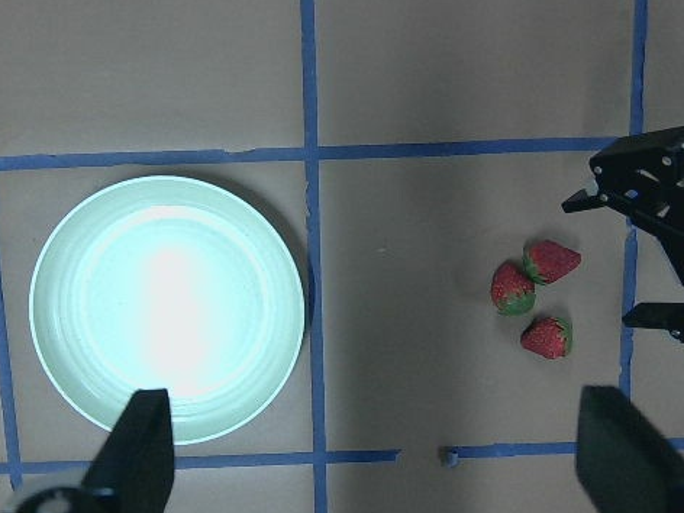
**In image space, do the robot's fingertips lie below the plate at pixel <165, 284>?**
Yes

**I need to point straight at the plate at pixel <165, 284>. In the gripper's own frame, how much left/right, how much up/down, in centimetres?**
Left: 13.6 cm, then down: 6.0 cm

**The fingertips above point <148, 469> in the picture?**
Yes

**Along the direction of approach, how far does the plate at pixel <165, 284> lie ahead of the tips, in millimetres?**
331 mm

